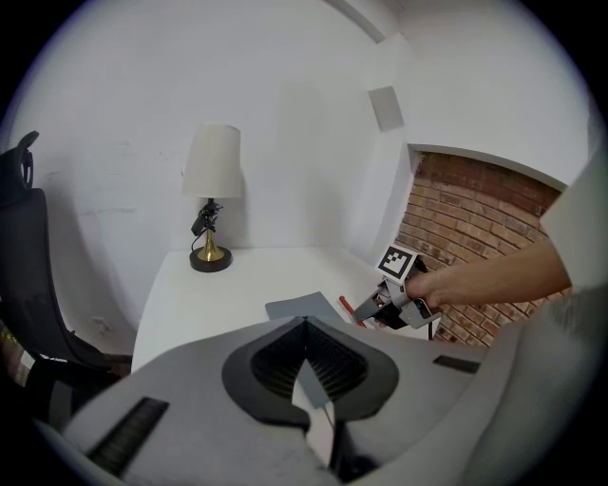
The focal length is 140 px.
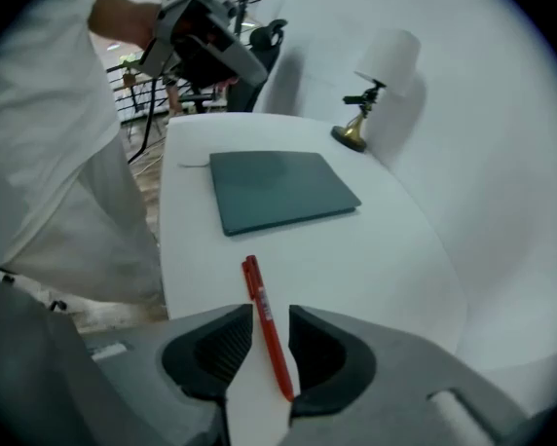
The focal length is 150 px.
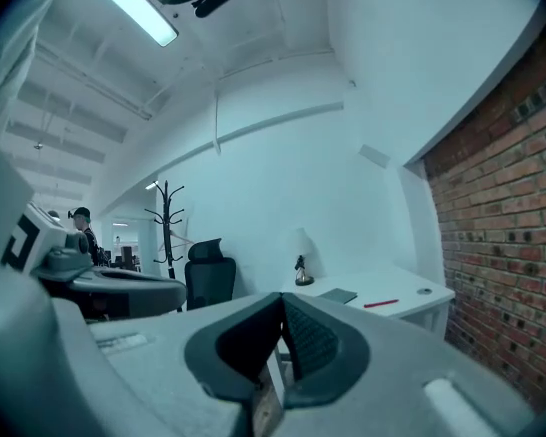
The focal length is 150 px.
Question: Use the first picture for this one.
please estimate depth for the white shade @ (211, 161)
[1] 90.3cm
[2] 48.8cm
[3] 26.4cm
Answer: [3] 26.4cm

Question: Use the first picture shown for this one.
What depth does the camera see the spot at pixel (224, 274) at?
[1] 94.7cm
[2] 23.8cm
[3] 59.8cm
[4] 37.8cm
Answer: [4] 37.8cm

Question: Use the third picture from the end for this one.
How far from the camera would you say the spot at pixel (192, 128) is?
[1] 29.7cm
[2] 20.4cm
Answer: [1] 29.7cm

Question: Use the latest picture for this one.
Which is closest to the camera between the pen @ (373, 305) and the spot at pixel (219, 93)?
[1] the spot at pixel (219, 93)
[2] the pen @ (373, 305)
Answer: [2] the pen @ (373, 305)

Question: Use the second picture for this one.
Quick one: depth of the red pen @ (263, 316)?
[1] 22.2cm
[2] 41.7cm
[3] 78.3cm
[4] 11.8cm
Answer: [4] 11.8cm

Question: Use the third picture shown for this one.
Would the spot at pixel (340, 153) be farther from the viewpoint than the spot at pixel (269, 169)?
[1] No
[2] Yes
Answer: [1] No

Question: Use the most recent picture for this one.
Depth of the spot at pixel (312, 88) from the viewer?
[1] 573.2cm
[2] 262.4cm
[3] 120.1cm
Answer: [3] 120.1cm

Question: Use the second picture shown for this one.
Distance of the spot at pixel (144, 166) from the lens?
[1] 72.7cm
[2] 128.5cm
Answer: [2] 128.5cm

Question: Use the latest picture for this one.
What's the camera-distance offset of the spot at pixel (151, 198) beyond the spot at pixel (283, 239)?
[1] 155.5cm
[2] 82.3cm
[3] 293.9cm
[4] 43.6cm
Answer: [2] 82.3cm

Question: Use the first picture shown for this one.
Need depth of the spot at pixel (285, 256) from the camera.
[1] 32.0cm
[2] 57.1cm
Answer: [2] 57.1cm

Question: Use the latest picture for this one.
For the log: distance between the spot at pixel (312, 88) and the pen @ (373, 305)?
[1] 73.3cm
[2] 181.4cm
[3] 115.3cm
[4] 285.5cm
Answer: [2] 181.4cm

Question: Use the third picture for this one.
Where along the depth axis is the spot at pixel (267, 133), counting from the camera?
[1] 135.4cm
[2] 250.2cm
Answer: [1] 135.4cm

